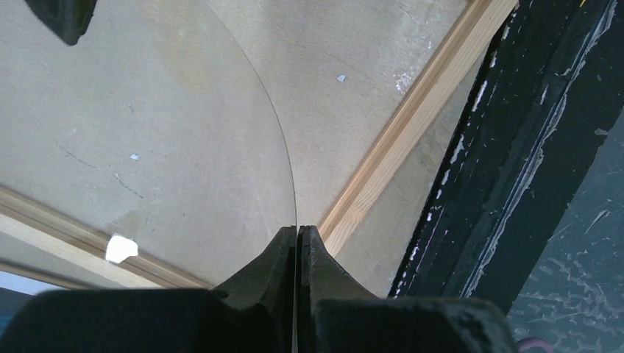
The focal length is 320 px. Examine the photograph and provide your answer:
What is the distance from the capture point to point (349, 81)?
22.9cm

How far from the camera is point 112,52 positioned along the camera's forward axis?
213 mm

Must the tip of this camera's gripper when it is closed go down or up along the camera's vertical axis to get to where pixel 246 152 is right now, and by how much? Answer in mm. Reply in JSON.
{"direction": "up", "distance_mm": 45}

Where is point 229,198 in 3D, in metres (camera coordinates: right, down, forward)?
(-0.068, 0.015, 0.249)

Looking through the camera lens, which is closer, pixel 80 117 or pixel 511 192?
pixel 80 117

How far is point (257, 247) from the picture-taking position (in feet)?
0.864

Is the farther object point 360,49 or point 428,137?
point 428,137

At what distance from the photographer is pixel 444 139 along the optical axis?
248mm

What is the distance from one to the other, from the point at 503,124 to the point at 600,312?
217 mm

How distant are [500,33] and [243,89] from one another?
7.46 inches

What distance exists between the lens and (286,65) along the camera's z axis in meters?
0.223

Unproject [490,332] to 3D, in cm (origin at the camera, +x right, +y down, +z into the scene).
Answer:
(1.7, 1.5, 3.1)

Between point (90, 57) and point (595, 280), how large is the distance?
0.451m

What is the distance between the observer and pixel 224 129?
233 millimetres

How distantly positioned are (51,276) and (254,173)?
191 millimetres

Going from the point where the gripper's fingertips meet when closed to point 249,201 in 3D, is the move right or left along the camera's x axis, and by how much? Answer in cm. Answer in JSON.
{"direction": "left", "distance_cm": 4.5}

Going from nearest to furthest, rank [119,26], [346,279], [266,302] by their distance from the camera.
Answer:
[266,302]
[346,279]
[119,26]

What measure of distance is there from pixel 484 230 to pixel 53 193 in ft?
1.138

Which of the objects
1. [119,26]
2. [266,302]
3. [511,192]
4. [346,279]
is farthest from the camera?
[511,192]

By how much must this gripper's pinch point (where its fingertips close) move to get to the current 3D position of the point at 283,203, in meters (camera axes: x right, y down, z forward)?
(-0.019, -0.006, 0.105)

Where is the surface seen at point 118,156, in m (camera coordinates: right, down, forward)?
(-0.148, -0.017, 0.234)

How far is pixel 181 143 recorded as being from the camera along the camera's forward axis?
23.4 cm

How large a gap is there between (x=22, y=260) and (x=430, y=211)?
335mm

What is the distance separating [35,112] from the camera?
221 mm

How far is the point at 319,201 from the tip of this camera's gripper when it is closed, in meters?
0.107

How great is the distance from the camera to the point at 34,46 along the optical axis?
0.209m

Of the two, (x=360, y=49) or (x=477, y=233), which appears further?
(x=477, y=233)
